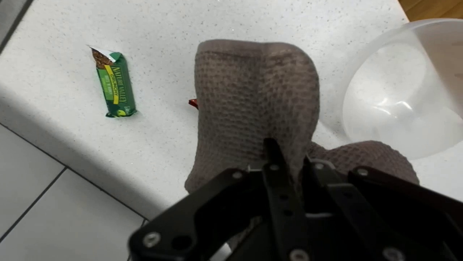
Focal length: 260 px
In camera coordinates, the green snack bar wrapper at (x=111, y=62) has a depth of 40.3 centimetres.
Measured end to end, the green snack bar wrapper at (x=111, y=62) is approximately 11.1 centimetres.
